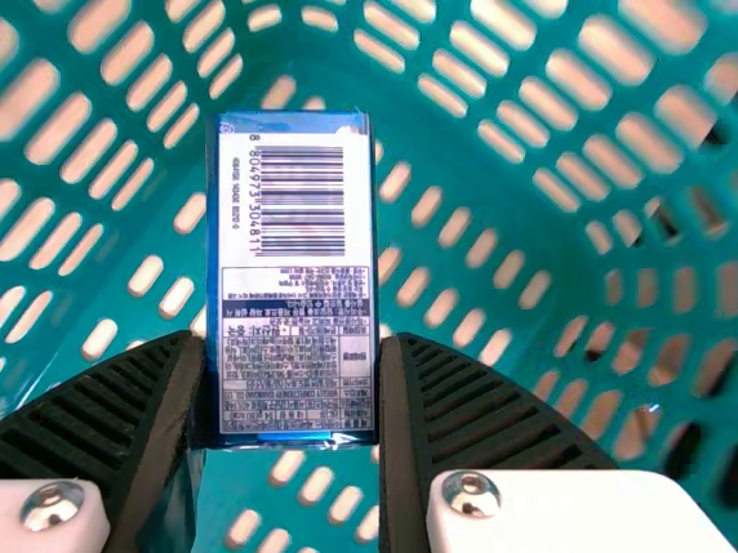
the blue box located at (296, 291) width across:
3.9cm
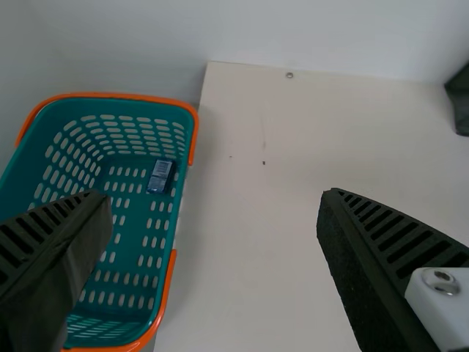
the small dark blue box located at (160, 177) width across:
4.4cm
